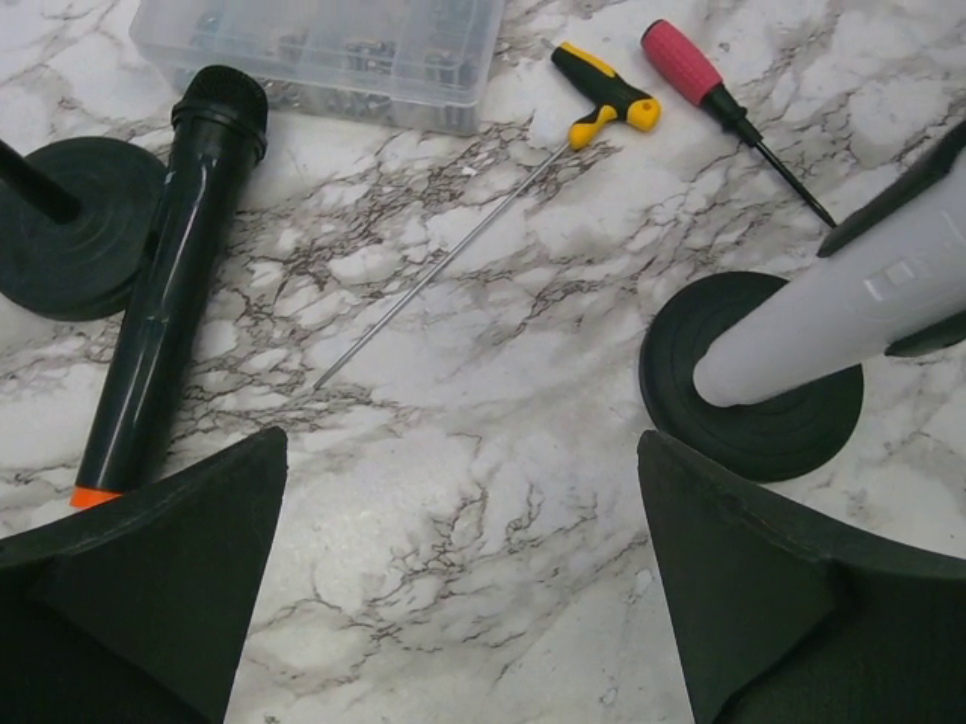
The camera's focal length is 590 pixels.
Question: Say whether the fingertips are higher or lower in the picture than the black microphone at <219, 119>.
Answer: Lower.

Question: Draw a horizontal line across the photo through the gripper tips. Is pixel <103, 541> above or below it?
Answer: Below.

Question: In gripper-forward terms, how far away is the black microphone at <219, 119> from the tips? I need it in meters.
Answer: ~0.219 m.

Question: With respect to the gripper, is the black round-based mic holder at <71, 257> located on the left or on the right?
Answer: Left.

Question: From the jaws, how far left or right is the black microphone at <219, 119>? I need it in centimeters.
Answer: Left 13.5 cm.

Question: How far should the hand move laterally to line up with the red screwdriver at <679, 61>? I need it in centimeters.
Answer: Right 12.1 cm.

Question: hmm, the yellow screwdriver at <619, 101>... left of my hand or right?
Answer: Right.

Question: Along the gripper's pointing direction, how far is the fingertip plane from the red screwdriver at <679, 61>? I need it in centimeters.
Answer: ~28.2 cm.

